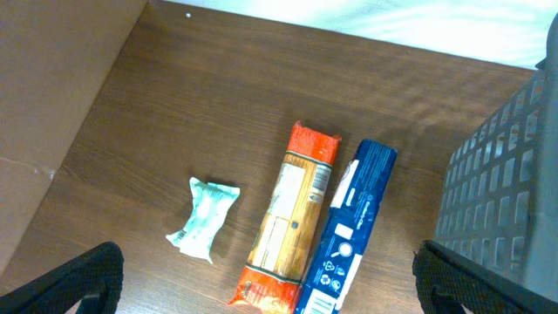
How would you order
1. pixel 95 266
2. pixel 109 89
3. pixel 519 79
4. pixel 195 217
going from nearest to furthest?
pixel 95 266
pixel 195 217
pixel 519 79
pixel 109 89

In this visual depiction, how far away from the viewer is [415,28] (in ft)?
1.602

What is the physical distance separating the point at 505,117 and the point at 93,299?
1.126ft

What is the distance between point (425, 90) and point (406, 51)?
0.278ft

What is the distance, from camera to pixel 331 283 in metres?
0.358

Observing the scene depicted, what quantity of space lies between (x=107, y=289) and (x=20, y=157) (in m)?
0.535

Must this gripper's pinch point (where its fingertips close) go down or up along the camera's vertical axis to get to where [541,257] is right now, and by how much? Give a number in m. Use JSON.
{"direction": "down", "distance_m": 0.025}

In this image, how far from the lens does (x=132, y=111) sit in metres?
0.548

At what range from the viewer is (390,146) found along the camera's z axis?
477 millimetres

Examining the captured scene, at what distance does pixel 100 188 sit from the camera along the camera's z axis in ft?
1.665

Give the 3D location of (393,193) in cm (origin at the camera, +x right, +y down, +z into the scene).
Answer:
(18.3, 5.7, 45.4)

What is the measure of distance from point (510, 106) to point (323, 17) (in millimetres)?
369

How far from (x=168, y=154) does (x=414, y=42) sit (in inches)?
19.50

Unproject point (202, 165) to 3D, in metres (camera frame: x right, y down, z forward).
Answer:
(-0.136, 0.014, 0.501)

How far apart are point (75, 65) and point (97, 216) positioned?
0.274 m

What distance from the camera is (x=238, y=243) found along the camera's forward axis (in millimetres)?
456

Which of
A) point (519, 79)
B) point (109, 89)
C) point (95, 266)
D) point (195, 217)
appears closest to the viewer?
point (95, 266)

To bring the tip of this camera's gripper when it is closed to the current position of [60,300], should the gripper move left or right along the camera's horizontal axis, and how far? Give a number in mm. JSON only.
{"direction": "left", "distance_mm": 46}

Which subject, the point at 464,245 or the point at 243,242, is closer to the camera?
the point at 464,245

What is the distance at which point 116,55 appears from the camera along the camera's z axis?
587mm

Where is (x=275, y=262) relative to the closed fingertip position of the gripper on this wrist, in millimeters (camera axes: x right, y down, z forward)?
(-6, 119, 314)

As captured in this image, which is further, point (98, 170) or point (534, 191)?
point (98, 170)

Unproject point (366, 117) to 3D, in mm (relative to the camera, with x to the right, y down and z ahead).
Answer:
(152, -70, 496)

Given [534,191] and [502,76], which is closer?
[534,191]

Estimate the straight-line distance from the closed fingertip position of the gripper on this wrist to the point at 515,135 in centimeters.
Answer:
25.2

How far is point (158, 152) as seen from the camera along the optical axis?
51.7cm

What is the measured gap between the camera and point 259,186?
48.0 cm
